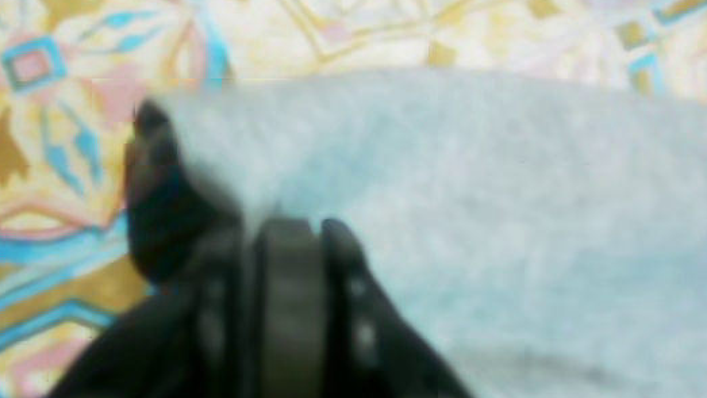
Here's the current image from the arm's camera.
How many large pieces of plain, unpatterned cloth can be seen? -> One
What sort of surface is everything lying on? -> A colourful patterned surface
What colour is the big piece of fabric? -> Pale grey-blue
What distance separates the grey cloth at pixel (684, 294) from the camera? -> 17.1 cm
